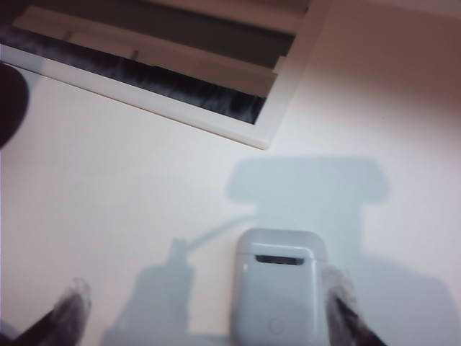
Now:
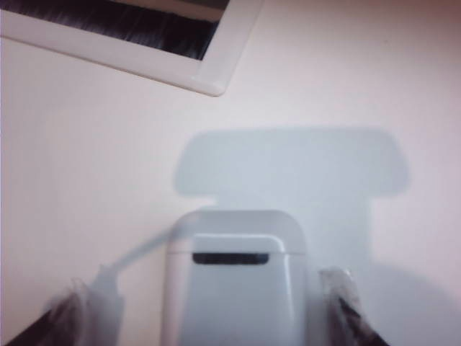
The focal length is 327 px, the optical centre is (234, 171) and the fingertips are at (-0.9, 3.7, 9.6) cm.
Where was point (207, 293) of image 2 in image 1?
[264, 281]
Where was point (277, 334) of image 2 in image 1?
[307, 317]
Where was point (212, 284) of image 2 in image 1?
[267, 276]
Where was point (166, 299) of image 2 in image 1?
[236, 284]
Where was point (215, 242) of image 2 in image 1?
[269, 249]
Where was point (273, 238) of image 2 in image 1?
[306, 249]
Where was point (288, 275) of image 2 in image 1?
[314, 274]
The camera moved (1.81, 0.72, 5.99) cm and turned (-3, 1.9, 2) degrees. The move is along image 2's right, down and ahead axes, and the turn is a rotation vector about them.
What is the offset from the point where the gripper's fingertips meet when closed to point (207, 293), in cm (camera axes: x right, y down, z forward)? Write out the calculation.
Same point in image 1: (264, 281)
Lens distortion: small
With the camera's turn undone = (264, 281) rotated by (3, -1.9, -2) degrees = (256, 261)
Parallax in x = 256 - 207 = 49 px
Pixels from centre = 256 - 234 = 22 px
Depth = (focal length × move right - pixels from centre × move ahead) / parallax = (327 × 1.81 - 22 × 5.99) / 49 = (591.87 - 131.78) / 49 = 460.09 / 49 = 9.4 cm
Right of the camera = (x - centre x) × depth / focal length = (207 - 234) × 9.4 / 327 = -0.8 cm
Down from the camera = (y - centre y) × depth / focal length = (293 - 171) × 9.4 / 327 = 3.5 cm
From the fingertips = (right, down, depth) - fingertips = (-0.8, 3.5, 9.4) - (-0.9, 3.7, 9.6) = (0.1, -0.2, -0.2) cm
Between the fingers? yes
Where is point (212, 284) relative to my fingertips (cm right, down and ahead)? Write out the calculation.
Same point in image 1: (267, 276)
Lens distortion: small
With the camera's turn undone = (267, 276) rotated by (3, -1.9, -2) degrees = (259, 256)
Parallax in x = 259 - 212 = 47 px
Pixels from centre = 259 - 234 = 25 px
Depth = (focal length × move right - pixels from centre × move ahead) / parallax = (327 × 1.81 - 25 × 5.99) / 47 = (591.87 - 149.75) / 47 = 442.12 / 47 = 9.4 cm
Right of the camera = (x - centre x) × depth / focal length = (212 - 234) × 9.4 / 327 = -0.6 cm
Down from the camera = (y - centre y) × depth / focal length = (284 - 171) × 9.4 / 327 = 3.2 cm
From the fingertips = (right, down, depth) - fingertips = (-0.6, 3.2, 9.4) - (-0.9, 3.7, 9.6) = (0.3, -0.5, -0.2) cm
Between the fingers? yes
